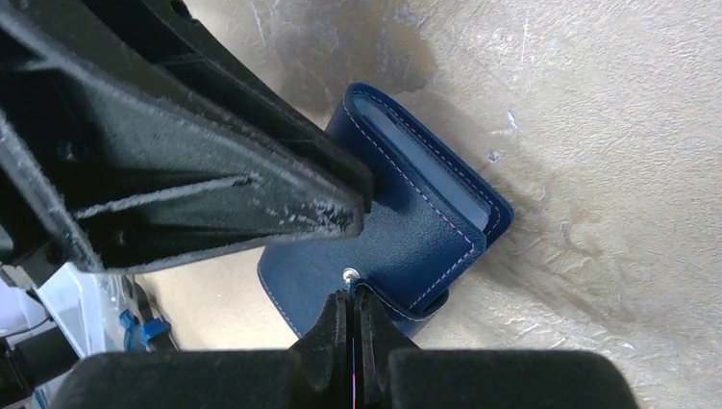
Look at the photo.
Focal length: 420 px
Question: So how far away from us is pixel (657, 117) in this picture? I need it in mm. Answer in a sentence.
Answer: In this image, the depth of pixel (657, 117) is roughly 108 mm.

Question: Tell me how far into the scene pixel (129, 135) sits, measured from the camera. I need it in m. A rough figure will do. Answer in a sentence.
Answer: The camera sees pixel (129, 135) at a depth of 0.11 m.

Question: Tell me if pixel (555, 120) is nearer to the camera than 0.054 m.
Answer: No

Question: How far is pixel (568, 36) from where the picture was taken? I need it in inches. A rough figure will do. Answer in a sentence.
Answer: From the lens, pixel (568, 36) is about 5 in away.

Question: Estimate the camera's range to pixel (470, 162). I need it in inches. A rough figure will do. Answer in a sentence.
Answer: Seen from the camera, pixel (470, 162) lies at a depth of 6 in.

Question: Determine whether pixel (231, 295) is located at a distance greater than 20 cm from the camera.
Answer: Yes

